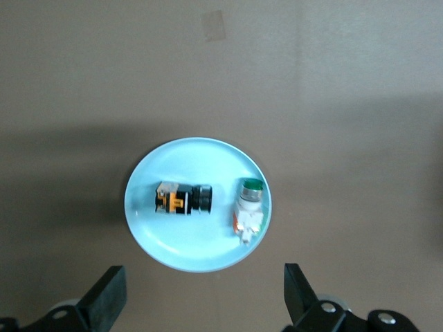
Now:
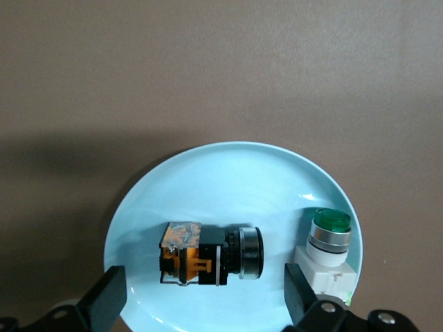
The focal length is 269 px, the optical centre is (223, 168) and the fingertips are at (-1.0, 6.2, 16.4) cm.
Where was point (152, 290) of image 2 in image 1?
[150, 219]
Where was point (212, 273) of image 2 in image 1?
[183, 208]
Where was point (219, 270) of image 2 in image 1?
[186, 206]
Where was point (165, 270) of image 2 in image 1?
[158, 203]
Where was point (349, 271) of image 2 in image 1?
[259, 212]
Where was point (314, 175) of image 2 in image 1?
[246, 159]
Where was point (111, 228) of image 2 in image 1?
[129, 183]
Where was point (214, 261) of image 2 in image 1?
[184, 200]
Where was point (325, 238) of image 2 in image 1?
[247, 193]
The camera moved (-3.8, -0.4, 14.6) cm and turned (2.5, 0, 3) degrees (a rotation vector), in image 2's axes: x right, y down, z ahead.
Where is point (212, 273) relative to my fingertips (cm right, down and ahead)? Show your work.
In image 1: (183, 208)
Lens distortion: small
Corrected for the turn = (183, 208) rotated by (-2.5, 0, -3) degrees = (185, 222)
Parallax in y = 222 - 273 = -51 px
Pixels from centre = 222 - 168 = 54 px
Depth = (focal length · move down - pixels from centre · move ahead) / parallax = (269 · (-0.4) - 54 · 14.6) / (-51) = (-107.6 - 788.4) / (-51) = -896 / (-51) = 17.6 cm
Right of the camera = (x - centre x) · depth / focal length = (212 - 223) · 17.6 / 269 = -0.7 cm
Down from the camera = (y - centre y) · depth / focal length = (273 - 168) · 17.6 / 269 = 6.9 cm
From the fingertips = (right, down, depth) - fingertips = (-0.7, 6.9, 17.6) - (-1.0, 6.2, 16.4) = (0.3, 0.7, 1.2) cm
Is that point where the fingertips would close? maybe
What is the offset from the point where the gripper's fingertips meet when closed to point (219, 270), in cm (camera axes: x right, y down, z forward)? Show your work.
In image 1: (186, 206)
Lens distortion: small
Corrected for the turn = (186, 206) rotated by (-2.5, 0, -3) degrees = (188, 220)
Parallax in y = 220 - 270 = -50 px
Pixels from centre = 220 - 168 = 52 px
Depth = (focal length · move down - pixels from centre · move ahead) / parallax = (269 · (-0.4) - 52 · 14.6) / (-50) = (-107.6 - 759.2) / (-50) = -866.8 / (-50) = 17.3 cm
Right of the camera = (x - centre x) · depth / focal length = (219 - 223) · 17.3 / 269 = -0.3 cm
Down from the camera = (y - centre y) · depth / focal length = (270 - 168) · 17.3 / 269 = 6.6 cm
From the fingertips = (right, down, depth) - fingertips = (-0.3, 6.6, 17.3) - (-1.0, 6.2, 16.4) = (0.7, 0.4, 0.9) cm
Is that point where the fingertips would close? maybe
